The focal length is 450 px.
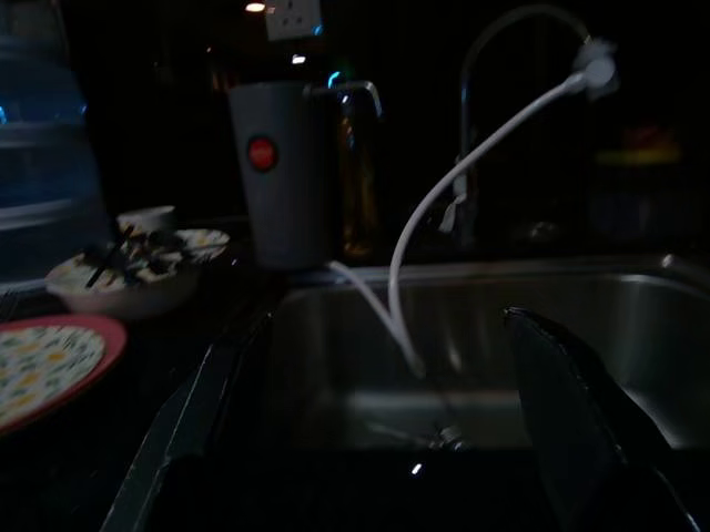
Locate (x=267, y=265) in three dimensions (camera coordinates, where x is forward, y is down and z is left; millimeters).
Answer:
(602, 8, 116)

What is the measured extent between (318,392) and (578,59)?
19.79 inches

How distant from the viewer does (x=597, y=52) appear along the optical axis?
0.478m

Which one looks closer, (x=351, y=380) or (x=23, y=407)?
(x=23, y=407)

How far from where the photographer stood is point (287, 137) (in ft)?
1.832

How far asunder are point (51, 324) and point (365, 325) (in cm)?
34.6

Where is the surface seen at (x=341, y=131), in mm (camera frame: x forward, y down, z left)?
(606, -173, 18)

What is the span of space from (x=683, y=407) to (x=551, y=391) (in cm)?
53.4

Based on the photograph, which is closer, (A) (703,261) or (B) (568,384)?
(B) (568,384)

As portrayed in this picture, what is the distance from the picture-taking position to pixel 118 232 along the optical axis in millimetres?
706

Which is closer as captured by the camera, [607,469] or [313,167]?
[607,469]

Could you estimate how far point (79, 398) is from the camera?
30.4cm

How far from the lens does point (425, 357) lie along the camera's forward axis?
606mm

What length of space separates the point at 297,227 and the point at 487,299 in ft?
0.868

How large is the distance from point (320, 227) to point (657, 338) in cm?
43.5

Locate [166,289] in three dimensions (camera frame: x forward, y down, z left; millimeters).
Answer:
(438, 30, 184)

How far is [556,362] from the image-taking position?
0.085 meters

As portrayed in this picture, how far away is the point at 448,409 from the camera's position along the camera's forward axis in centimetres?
58.9

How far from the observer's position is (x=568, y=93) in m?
0.497

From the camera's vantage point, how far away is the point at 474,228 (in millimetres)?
626

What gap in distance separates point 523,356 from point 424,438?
50.5 cm

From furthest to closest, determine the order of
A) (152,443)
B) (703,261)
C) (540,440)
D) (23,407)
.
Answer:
(703,261) → (23,407) → (540,440) → (152,443)

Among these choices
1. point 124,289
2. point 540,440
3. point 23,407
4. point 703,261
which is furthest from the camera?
point 703,261
